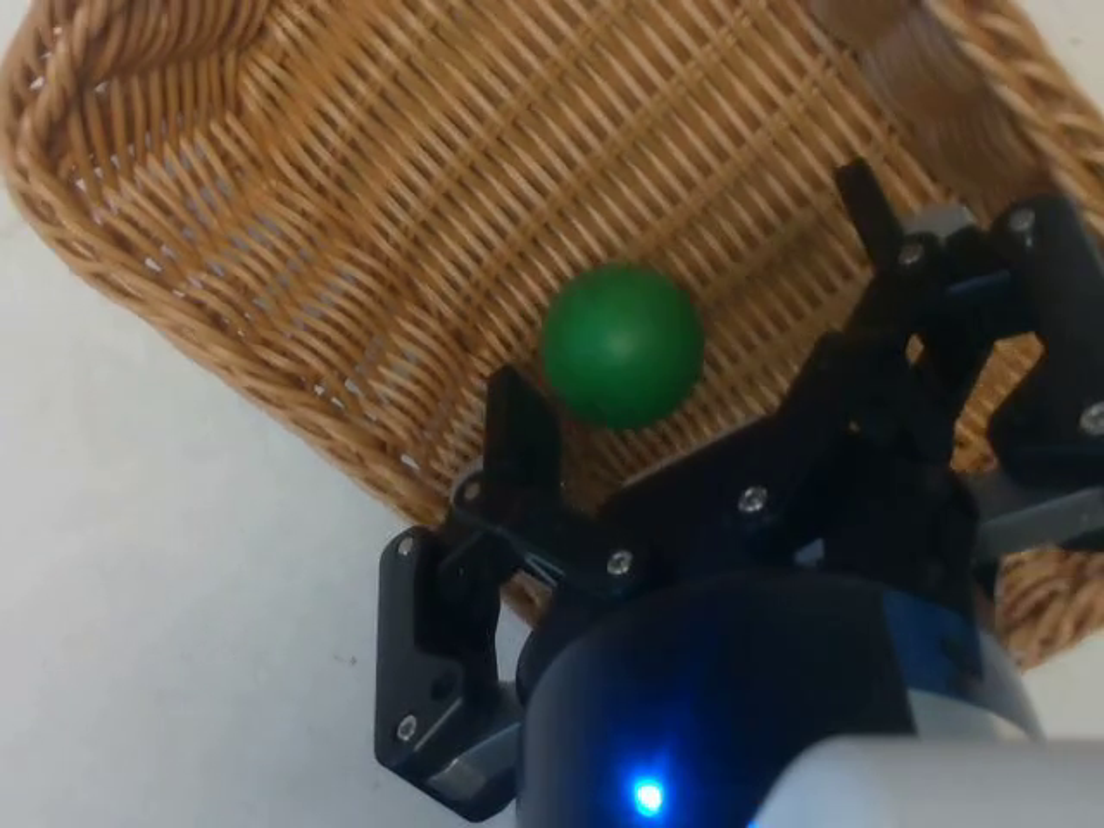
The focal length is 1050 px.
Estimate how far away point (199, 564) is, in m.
0.376
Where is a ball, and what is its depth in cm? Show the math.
Location: (621, 342)
Opposite edges: (609, 427), (635, 264)
Span in pixels = √((635 − 609)² + (427 − 264)²) = 165 px
Real span ≈ 4.5 cm
Depth = focal length × real span ÷ span in pixels = 1050 × 4.5 ÷ 165 = 28.6 cm
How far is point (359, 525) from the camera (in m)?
0.363
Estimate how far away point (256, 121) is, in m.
0.284
